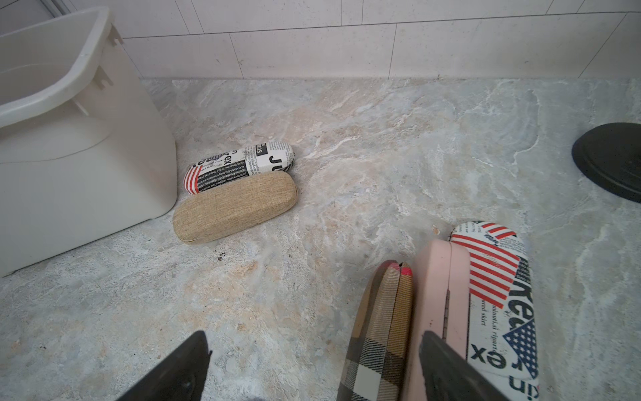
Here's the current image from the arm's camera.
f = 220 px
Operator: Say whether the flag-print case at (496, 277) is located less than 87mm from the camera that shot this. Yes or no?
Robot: no
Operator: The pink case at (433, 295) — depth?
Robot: It's roughly 166mm from the lens.
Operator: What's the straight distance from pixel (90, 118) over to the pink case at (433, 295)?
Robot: I get 331mm.
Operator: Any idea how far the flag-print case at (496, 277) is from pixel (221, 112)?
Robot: Around 498mm, point to point.
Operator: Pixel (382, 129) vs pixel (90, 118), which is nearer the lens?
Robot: It's pixel (90, 118).
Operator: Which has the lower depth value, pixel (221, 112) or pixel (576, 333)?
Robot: Pixel (576, 333) is closer to the camera.
